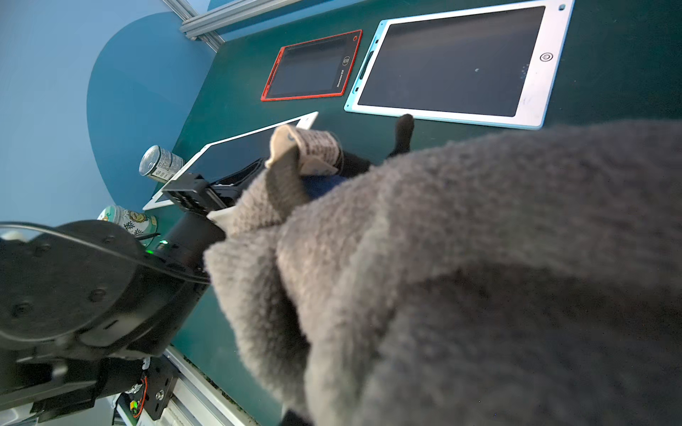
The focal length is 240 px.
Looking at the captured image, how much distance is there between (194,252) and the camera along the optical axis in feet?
0.648

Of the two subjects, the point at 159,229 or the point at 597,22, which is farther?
the point at 159,229

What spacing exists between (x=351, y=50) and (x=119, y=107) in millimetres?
585

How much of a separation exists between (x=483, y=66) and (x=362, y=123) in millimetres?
188

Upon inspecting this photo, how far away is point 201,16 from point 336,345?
0.870 m

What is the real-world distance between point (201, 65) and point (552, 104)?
857mm

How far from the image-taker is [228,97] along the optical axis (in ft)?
2.082

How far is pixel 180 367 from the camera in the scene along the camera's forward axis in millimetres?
409

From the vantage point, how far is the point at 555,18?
1.044 ft

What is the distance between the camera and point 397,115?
378 millimetres

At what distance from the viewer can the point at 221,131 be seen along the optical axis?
1.955 ft

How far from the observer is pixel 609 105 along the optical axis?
0.263 m

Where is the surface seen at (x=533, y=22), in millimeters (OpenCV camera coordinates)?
(266, -229, 330)

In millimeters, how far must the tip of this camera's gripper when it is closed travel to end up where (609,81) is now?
392

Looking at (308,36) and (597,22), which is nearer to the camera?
(597,22)

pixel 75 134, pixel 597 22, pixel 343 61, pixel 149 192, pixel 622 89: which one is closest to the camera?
pixel 622 89

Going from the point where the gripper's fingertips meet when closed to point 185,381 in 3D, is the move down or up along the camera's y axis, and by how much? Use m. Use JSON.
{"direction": "down", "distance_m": 0.231}

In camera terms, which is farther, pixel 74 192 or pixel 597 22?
pixel 74 192

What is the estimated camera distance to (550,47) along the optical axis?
30.8cm

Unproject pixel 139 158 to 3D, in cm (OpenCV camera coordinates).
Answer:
(-53.9, -10.2, 63.8)

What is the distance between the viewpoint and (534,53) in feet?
1.033

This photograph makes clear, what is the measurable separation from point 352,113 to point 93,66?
61.9 centimetres

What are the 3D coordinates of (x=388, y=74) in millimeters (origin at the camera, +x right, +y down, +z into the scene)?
(82, -203, 415)

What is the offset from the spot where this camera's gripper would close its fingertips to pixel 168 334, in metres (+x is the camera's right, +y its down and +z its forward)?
(-0.140, 0.051, 0.097)

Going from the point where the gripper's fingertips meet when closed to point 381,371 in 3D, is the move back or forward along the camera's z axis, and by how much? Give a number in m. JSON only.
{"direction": "back", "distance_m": 0.052}

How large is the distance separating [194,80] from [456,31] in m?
0.718

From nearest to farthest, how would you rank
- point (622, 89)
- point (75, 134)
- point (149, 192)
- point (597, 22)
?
1. point (622, 89)
2. point (597, 22)
3. point (75, 134)
4. point (149, 192)
